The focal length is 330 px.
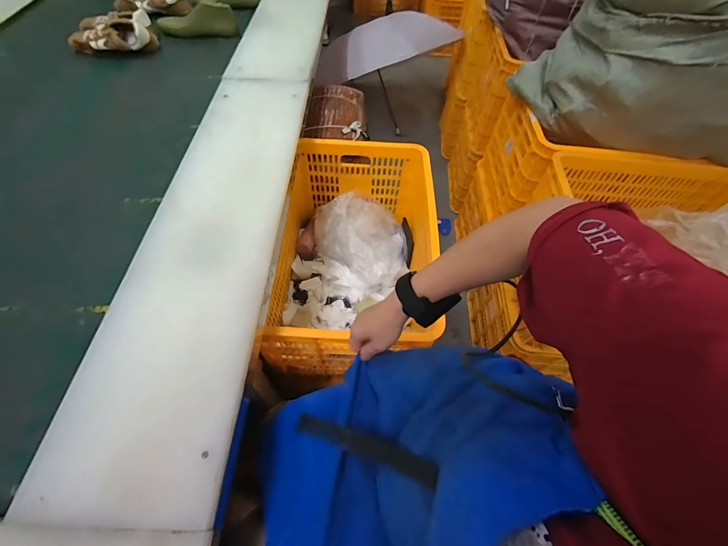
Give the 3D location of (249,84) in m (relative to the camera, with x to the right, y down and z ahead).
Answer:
(-0.314, -0.515, 0.912)

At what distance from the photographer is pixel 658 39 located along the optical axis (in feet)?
2.28

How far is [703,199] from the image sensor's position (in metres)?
0.95

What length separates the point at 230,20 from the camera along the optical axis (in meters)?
1.13

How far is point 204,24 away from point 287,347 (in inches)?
45.58

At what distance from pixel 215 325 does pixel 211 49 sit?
1.11 meters

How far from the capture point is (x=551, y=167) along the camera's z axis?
2.880ft

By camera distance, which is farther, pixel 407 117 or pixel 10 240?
pixel 407 117

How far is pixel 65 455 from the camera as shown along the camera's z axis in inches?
16.88

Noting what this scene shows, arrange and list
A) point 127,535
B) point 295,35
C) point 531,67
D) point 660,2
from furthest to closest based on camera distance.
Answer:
1. point 295,35
2. point 531,67
3. point 660,2
4. point 127,535

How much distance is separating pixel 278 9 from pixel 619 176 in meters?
1.27

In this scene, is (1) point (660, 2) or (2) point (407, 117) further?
(2) point (407, 117)

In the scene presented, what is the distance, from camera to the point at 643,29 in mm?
709

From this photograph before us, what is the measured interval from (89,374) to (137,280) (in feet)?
0.52

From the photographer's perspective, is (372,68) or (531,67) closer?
(531,67)

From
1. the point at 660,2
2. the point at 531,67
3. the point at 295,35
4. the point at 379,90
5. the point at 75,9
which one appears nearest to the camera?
the point at 660,2

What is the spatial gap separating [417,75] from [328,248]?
1.47 metres

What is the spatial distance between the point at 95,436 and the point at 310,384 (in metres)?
0.56

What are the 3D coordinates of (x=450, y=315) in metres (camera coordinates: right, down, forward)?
(0.355, 0.174, 1.363)

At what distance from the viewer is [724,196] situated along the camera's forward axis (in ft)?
3.03

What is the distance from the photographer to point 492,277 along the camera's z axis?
343mm

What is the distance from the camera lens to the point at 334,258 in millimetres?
1080

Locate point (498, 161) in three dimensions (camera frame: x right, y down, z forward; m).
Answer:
(0.492, -0.408, 1.222)
